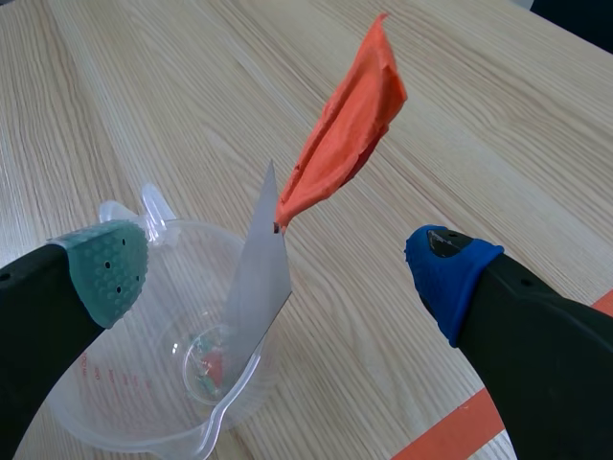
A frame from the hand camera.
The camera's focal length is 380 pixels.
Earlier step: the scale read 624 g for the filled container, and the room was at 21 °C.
Is it the case that the spot at (173, 403) lies farther from the camera than the spot at (573, 322)?
yes

Find which of the spot at (366, 312) and the point at (345, 125) lies farther from the camera.
the spot at (366, 312)

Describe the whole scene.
A gripper with two dark fingers, one tipped in teal and the other in blue, reaches over a light wood-grain surface. A clear container holds a thin grey sheet that sticks up out of it, with a crumpled orange piece at the sheet's upper end. A reddish-orange strip runs along the surface at the lower right.

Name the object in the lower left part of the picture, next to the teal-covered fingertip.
It is a clear plastic container with red markings on its side.

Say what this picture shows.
Two dark gripper fingers with teal and blue tip coverings are seen above a wood-grain table with a clear plastic container and a crumpled orange piece on a thin grey sheet.

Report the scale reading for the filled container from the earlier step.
The scale read 624 g for the filled container.

Distance of the point at (345, 125) relative to the spot at (366, 312) in cm? No need to be exact.
roughly 18 cm

